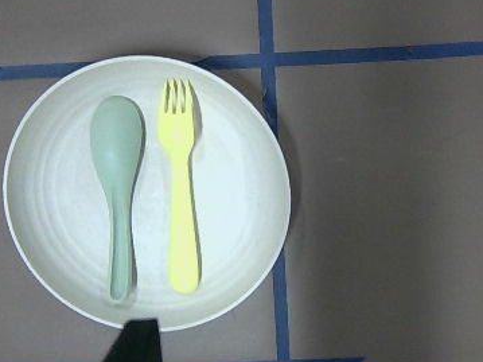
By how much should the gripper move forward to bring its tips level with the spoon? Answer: about 11.5 in
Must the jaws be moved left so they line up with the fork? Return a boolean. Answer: true
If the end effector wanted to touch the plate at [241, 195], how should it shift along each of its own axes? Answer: left: 2.5 in / down: 1.4 in / forward: 11.8 in
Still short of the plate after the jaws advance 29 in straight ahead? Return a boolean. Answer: false
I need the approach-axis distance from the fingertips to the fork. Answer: about 11.4 in
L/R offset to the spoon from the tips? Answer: left: 5.9 in
